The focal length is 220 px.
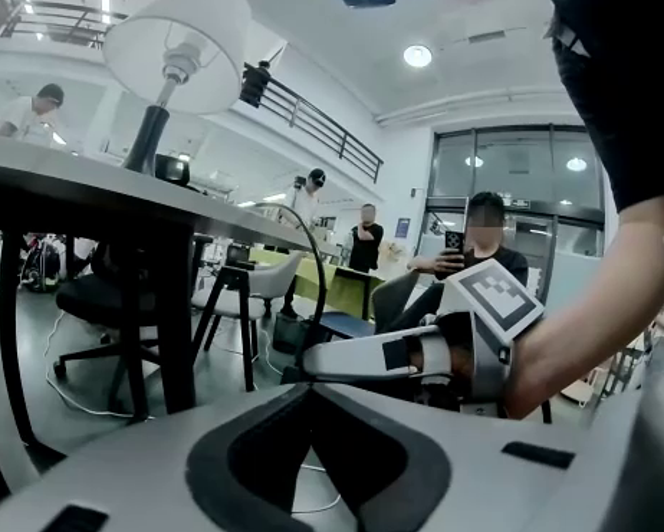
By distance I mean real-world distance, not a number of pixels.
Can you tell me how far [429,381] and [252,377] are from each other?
0.980 metres

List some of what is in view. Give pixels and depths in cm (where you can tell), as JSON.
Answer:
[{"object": "office chair", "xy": [108, 302], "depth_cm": 46.1}, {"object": "dark-edged table", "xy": [65, 176]}, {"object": "lamp", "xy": [176, 43]}]

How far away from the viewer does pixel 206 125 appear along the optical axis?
2.596 meters

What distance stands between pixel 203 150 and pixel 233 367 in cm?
396.8

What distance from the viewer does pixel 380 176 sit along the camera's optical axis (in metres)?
5.158

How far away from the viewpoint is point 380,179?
16.883 ft

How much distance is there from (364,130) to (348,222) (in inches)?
88.28

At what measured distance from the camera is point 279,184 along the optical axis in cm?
448.4

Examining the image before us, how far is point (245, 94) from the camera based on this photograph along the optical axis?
289.8 cm

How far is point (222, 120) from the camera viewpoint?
2.536 m

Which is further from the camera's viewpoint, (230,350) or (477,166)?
(477,166)

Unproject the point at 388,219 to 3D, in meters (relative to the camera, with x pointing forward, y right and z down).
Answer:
(4.894, 1.298, -1.069)

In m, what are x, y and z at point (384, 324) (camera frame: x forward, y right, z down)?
(0.953, 0.240, 0.260)

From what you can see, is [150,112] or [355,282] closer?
[150,112]

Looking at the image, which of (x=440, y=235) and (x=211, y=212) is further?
(x=440, y=235)

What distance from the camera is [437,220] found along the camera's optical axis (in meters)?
4.490

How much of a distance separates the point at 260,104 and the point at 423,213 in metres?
3.770

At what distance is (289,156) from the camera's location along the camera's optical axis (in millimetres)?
3396
